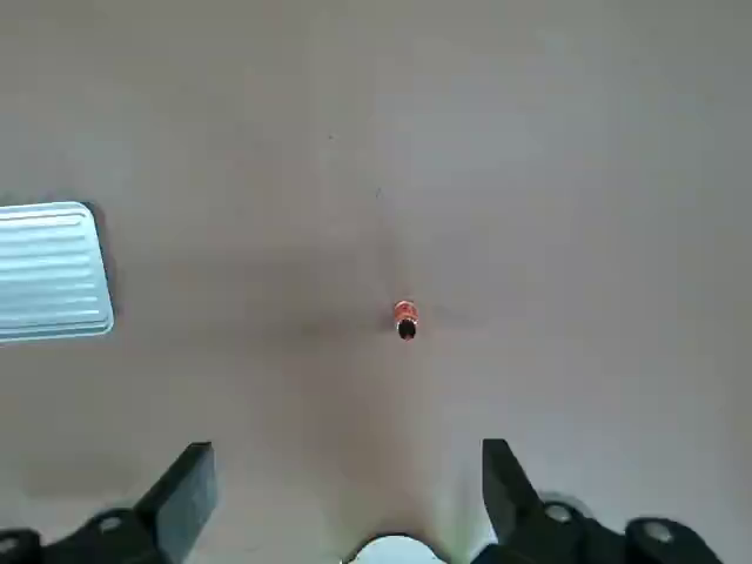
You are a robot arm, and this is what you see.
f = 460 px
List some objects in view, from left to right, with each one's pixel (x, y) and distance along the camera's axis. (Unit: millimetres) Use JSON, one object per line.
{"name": "white plastic tray", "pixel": [53, 280], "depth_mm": 678}
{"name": "small red battery", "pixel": [405, 313], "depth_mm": 630}

